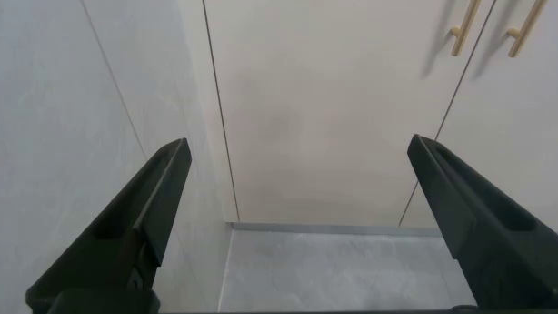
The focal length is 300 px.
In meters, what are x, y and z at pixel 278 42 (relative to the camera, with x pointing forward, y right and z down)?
(0.456, -0.001, -0.175)

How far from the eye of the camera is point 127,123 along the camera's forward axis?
0.317 meters

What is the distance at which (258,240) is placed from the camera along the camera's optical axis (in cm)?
84.7

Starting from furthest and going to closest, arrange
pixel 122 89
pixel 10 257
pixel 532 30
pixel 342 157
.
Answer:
pixel 342 157 > pixel 532 30 > pixel 122 89 > pixel 10 257

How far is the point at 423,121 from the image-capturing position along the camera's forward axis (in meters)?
0.546

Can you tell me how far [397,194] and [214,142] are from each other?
42.4 cm

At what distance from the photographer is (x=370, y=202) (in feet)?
2.287

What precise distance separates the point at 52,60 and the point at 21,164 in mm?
80

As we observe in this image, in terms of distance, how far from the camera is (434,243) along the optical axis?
850 mm

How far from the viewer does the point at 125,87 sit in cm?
31.1

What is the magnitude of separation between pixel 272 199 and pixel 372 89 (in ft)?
1.094

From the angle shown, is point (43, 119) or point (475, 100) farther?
point (475, 100)

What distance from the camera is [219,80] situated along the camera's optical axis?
0.498m

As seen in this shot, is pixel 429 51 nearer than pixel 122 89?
No

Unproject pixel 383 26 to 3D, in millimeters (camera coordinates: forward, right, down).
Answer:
(438, 156, -193)

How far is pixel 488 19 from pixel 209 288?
0.689 metres

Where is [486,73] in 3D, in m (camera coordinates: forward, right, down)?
(0.481, 0.340, -0.137)

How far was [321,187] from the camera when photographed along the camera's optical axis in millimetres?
662

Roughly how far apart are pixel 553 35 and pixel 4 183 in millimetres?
670

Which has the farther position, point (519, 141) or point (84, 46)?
point (519, 141)

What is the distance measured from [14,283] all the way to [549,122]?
772 millimetres

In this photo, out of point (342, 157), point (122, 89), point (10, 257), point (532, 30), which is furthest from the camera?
point (342, 157)

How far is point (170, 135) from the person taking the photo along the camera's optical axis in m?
0.419
